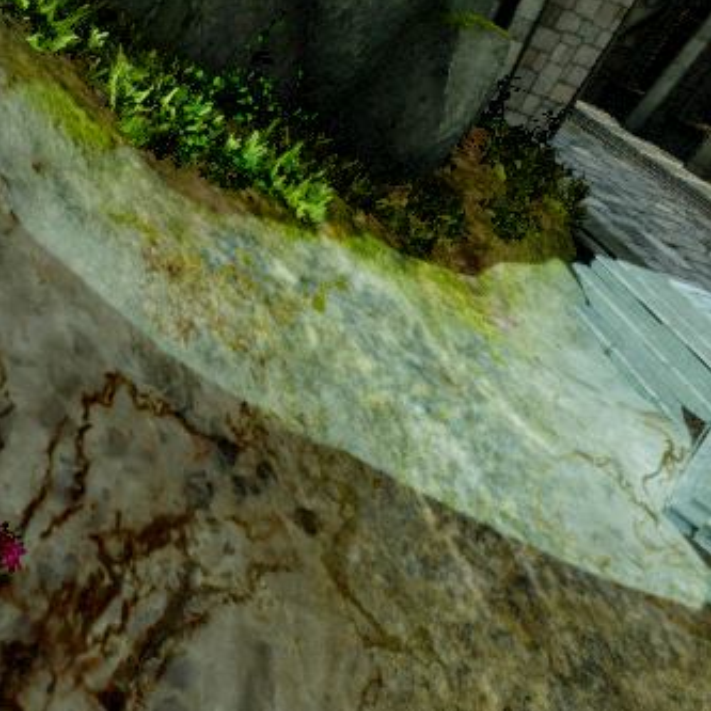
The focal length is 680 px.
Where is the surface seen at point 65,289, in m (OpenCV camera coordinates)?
(-1.80, -0.40, 3.99)

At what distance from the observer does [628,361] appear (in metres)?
8.77

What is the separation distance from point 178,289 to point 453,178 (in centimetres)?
596

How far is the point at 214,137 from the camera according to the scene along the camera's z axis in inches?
231

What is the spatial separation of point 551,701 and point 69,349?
13.1 ft

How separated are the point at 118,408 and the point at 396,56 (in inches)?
259

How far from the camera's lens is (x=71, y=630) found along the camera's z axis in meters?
3.29

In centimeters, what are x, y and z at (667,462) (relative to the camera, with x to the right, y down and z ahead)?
(299, 97, 769)

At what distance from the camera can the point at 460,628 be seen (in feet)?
17.1

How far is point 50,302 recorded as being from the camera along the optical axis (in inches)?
152

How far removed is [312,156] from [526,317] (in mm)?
3332

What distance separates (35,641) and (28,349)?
145cm

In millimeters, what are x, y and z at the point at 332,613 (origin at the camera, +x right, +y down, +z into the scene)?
(-188, 1555, 4558)

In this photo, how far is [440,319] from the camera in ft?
25.4

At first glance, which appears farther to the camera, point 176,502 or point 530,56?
point 530,56

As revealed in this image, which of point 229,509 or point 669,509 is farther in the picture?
point 669,509

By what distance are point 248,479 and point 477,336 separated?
13.4 ft

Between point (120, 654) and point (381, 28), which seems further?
point (381, 28)

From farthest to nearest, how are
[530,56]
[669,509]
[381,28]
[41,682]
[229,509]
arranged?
[530,56]
[381,28]
[669,509]
[229,509]
[41,682]

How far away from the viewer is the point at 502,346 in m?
8.15

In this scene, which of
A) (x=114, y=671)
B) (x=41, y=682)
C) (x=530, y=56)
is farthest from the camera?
(x=530, y=56)

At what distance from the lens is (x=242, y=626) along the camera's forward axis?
403 centimetres

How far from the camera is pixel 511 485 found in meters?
6.46
